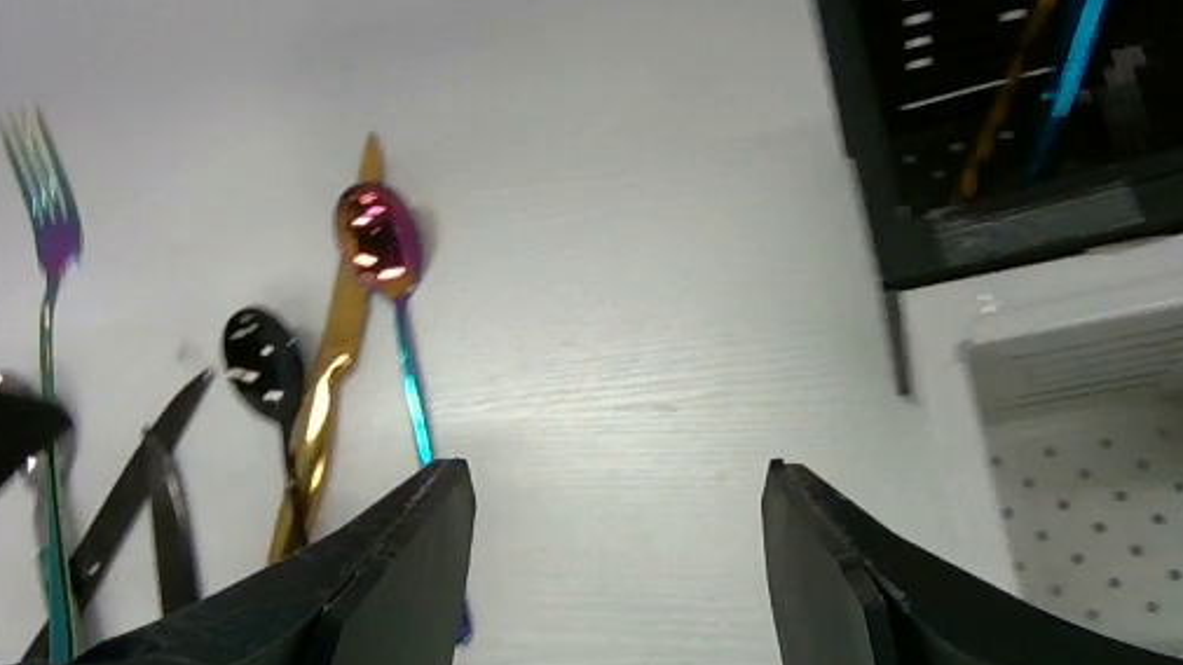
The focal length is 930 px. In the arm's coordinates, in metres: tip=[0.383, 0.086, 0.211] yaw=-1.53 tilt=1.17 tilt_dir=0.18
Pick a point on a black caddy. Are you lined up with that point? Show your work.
Black caddy: at (837, 99)
Spot straight below the gripper: (794, 564)
Error right in the image ≈ 0.036 m
Error up in the image ≈ 0.113 m
Image right, in the arm's axes = (cos(yaw), sin(yaw)) = (cos(-1.53), sin(-1.53)) = (0.041, -0.999)
Image up, in the arm's axes = (-sin(yaw), cos(yaw)) = (0.999, 0.041)
Move = error right × image right + error up × image up = 0.036 × (0.041, -0.999) + 0.113 × (0.999, 0.041) = (0.114, -0.031) m
New position = tip + move = (0.383, 0.086) + (0.114, -0.031) = (0.497, 0.055) m
Distance to move = √(0.114² + (-0.031)²) = 0.118 m
Lined up (within 0.02 m)? 0.118 ≥ 0.02, so no
